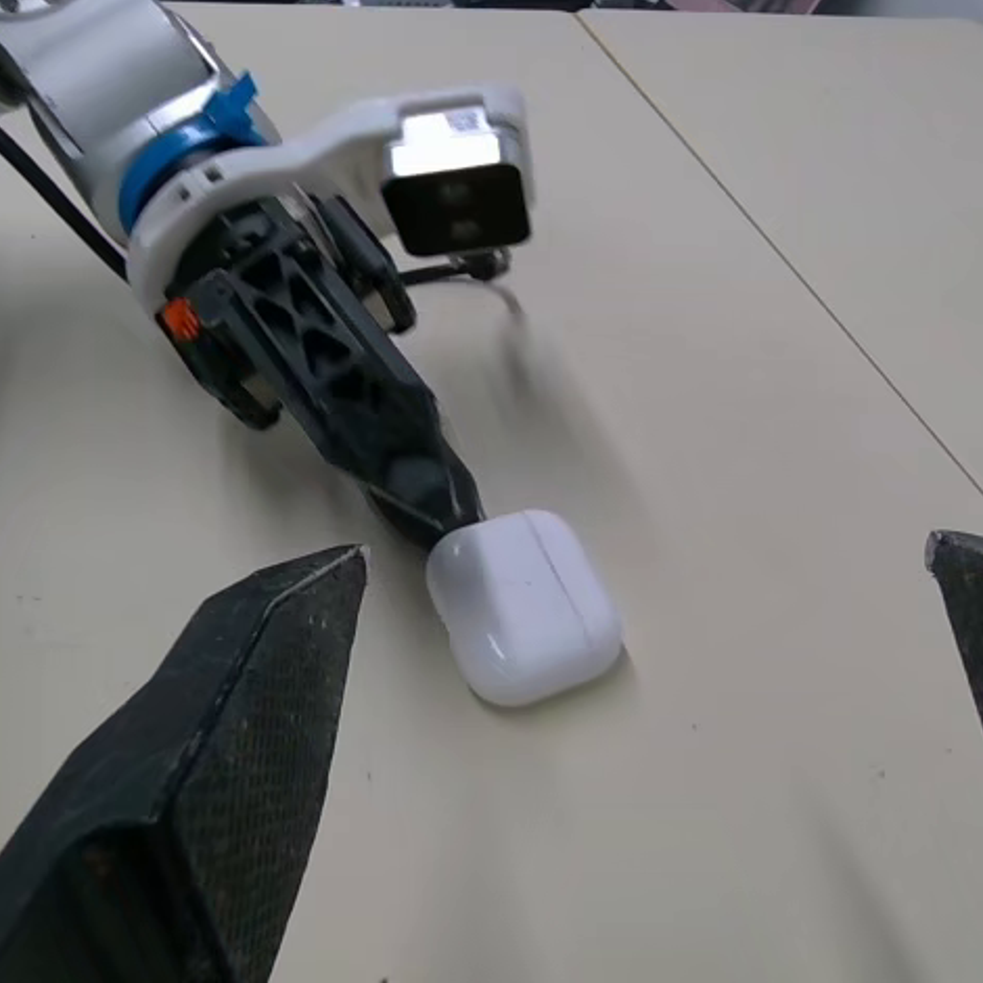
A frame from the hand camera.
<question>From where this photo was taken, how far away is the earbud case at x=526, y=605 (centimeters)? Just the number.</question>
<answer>22.8</answer>
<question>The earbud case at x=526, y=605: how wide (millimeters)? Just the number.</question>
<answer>45</answer>
